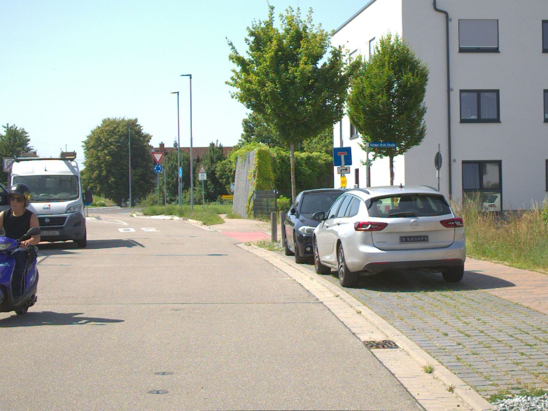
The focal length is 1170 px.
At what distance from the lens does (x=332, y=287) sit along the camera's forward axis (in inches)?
718

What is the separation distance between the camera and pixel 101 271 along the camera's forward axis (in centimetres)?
2162

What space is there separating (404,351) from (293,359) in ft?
3.96

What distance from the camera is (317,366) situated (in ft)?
33.9

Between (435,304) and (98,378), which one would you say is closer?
(98,378)

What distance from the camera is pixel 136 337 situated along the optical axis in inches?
478

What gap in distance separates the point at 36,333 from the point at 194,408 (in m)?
4.53

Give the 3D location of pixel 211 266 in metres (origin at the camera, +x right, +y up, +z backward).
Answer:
(-1.22, -1.19, -22.82)

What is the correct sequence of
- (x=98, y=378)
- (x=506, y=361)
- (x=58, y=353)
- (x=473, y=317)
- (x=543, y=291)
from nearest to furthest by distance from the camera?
(x=98, y=378) → (x=506, y=361) → (x=58, y=353) → (x=473, y=317) → (x=543, y=291)

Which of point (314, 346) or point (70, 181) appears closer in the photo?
point (314, 346)

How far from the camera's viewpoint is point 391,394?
29.4ft

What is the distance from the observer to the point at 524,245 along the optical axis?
74.2 ft

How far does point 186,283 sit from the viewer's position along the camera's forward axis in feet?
62.8

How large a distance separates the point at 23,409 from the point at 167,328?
4728 mm

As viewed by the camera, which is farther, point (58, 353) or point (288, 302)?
point (288, 302)

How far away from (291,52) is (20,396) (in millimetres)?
22054

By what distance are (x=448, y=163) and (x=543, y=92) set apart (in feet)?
16.1

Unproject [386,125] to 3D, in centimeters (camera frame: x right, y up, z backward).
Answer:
(361, 253, -3758)

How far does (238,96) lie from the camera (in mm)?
30211

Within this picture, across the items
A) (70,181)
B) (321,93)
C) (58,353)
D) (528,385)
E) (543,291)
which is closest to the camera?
(528,385)

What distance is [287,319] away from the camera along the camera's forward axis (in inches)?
546

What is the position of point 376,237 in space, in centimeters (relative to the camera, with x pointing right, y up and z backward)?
(145, -45, -1662)

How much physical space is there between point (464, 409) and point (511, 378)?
1.18 m
